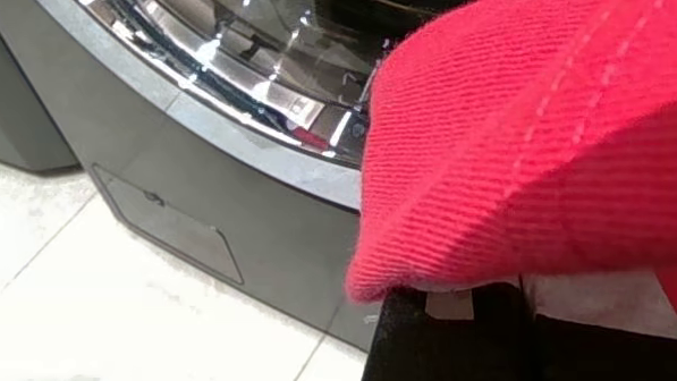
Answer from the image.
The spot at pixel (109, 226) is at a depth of 87.7 cm.
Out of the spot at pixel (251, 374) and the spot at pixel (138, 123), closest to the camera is the spot at pixel (138, 123).
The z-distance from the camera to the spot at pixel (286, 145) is 47.8 cm.
